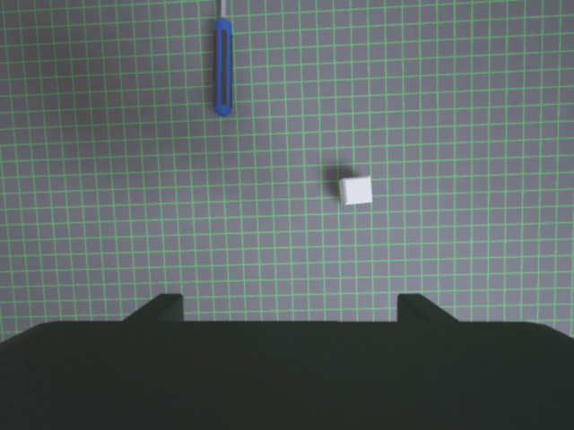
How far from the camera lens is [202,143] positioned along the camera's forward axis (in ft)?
0.618

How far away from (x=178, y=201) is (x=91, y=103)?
9.6 cm

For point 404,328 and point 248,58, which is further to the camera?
point 248,58

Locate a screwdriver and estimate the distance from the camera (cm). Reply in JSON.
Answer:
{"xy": [222, 64], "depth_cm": 17.2}

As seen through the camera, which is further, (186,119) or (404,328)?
(186,119)

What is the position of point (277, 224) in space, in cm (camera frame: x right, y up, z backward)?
(-0.7, -0.7, -19.0)

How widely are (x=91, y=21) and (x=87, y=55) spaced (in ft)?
0.081

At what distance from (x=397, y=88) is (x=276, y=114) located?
3.48 inches

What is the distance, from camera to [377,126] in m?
0.184

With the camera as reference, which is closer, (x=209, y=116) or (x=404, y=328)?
(x=404, y=328)

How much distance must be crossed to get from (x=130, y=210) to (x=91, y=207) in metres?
0.030

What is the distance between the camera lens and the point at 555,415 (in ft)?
0.093

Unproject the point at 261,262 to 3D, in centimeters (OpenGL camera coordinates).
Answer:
(-1.9, -3.6, -19.2)

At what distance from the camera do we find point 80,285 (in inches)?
7.74

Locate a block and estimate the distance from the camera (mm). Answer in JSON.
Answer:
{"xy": [355, 190], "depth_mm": 169}

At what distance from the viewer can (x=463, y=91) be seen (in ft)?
0.595

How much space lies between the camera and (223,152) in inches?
7.41

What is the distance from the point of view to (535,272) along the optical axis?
0.613ft

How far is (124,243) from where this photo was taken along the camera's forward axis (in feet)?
0.636
